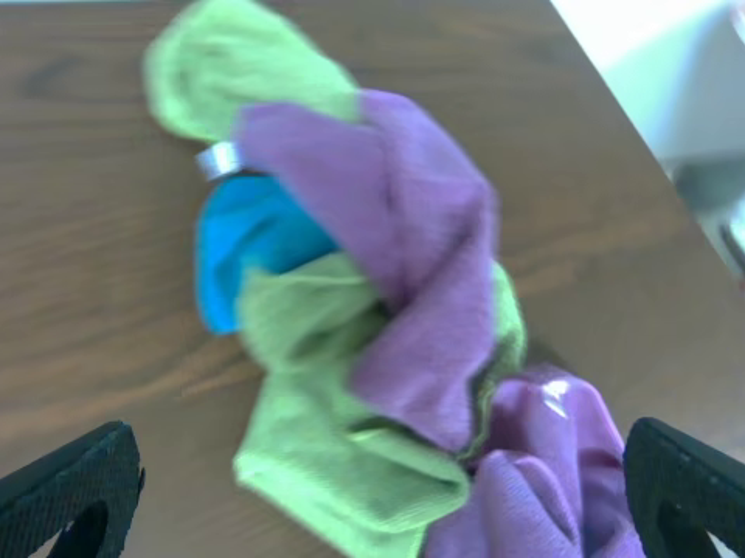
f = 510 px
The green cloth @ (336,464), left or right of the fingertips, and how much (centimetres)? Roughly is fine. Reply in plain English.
About 2cm to the left.

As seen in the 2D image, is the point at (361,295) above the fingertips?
Yes.

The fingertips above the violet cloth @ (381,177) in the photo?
No.

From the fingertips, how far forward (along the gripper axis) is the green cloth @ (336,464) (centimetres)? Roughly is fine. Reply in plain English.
Looks like 15cm.

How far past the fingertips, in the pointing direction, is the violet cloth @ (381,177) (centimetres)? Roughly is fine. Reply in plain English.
24cm from the fingertips.

